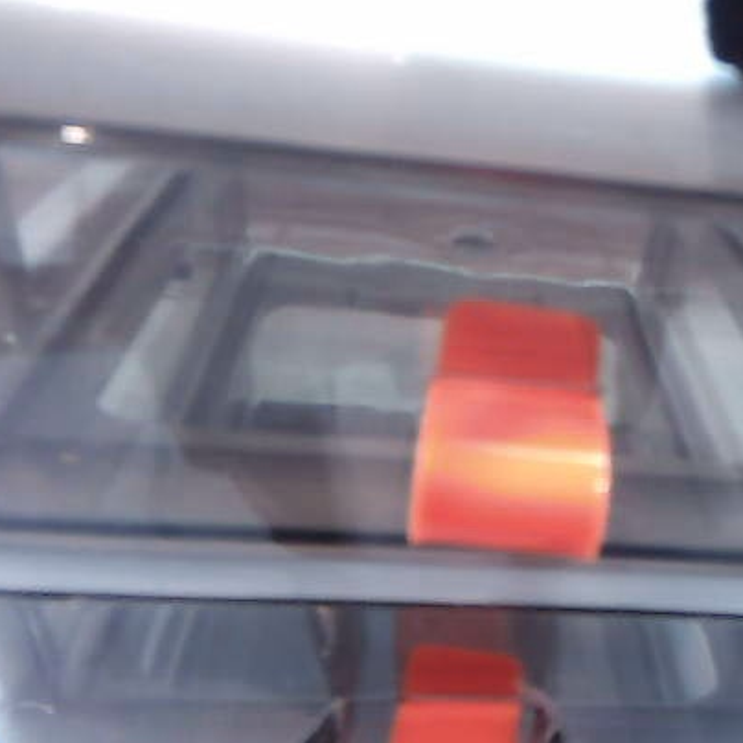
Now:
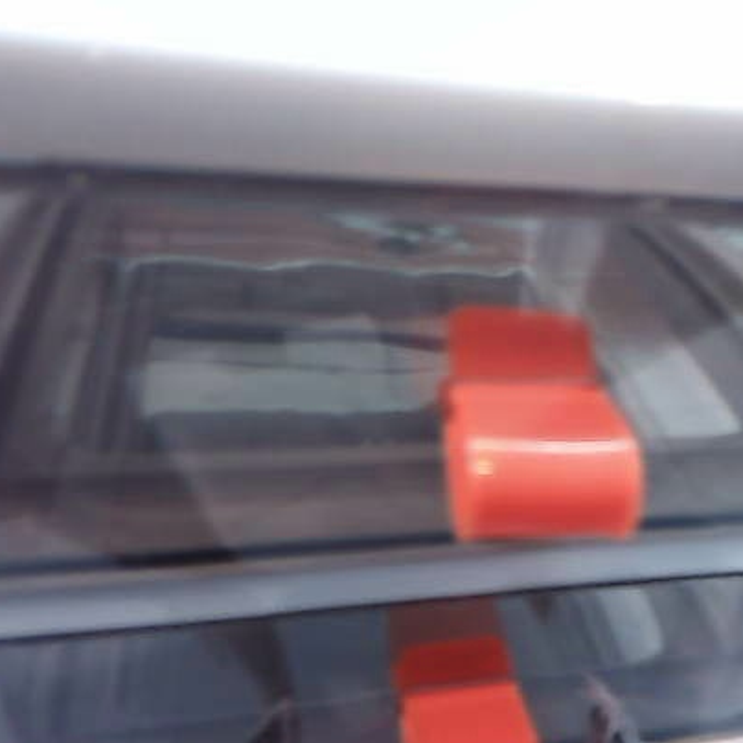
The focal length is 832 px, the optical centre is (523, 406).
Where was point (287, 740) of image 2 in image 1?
on the gripper
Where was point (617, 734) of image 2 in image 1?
on the gripper
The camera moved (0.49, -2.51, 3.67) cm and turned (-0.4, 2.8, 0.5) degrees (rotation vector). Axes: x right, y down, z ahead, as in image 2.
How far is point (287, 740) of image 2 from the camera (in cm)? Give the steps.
Match in image 1: it moves with the camera, so can't triangulate
Estimated depth ≈ 9.0 cm
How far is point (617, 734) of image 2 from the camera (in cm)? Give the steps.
Match in image 1: it moves with the camera, so can't triangulate
Estimated depth ≈ 8.9 cm
